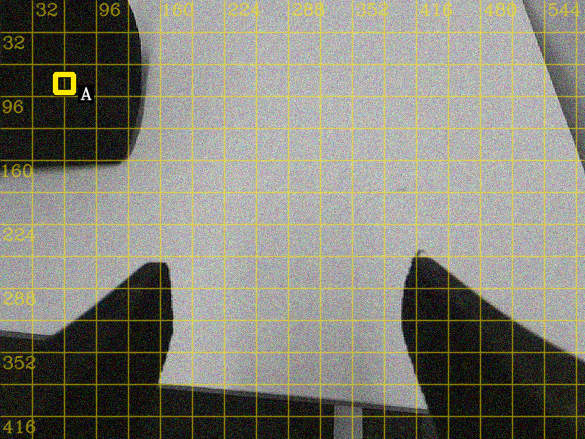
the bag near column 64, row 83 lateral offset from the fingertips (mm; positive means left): 154
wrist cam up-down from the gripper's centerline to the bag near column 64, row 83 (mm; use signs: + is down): -18
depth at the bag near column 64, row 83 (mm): 318
